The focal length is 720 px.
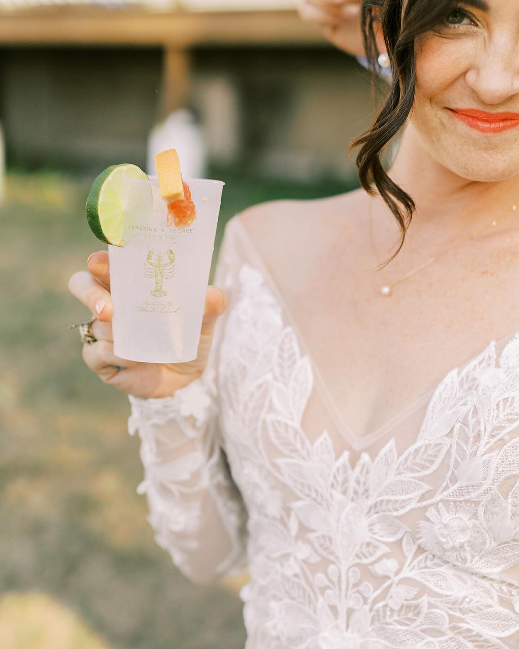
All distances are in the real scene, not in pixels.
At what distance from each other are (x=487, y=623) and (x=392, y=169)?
1020 mm

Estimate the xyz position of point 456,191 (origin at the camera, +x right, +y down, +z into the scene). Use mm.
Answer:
(427, -287, 1569)

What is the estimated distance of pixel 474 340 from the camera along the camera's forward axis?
1351mm

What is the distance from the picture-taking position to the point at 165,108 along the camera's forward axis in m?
11.3

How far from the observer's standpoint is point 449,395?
51.3 inches

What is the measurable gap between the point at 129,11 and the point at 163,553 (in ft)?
31.0

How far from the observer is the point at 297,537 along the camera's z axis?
1.49 metres

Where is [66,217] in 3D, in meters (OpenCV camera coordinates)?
(-2.40, -1.33, 9.02)

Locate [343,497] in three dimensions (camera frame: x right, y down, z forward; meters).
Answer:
(0.16, 0.33, 1.39)

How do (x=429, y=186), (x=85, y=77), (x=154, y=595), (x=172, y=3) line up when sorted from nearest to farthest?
(x=429, y=186), (x=154, y=595), (x=172, y=3), (x=85, y=77)

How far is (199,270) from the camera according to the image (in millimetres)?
1174

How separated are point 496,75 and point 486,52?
0.04 m

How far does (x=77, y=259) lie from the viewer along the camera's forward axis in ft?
24.5

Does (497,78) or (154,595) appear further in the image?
(154,595)

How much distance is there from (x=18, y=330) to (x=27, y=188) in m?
4.91

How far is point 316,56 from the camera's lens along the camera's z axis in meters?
11.6

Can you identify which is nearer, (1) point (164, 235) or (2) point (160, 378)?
(1) point (164, 235)

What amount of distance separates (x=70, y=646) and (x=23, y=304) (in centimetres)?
387

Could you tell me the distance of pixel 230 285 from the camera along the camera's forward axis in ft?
5.82

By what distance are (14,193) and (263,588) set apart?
929 centimetres

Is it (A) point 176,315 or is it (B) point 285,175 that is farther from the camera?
(B) point 285,175

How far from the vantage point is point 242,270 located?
5.73 ft

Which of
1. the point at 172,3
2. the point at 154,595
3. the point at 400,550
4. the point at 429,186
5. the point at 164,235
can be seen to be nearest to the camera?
the point at 164,235
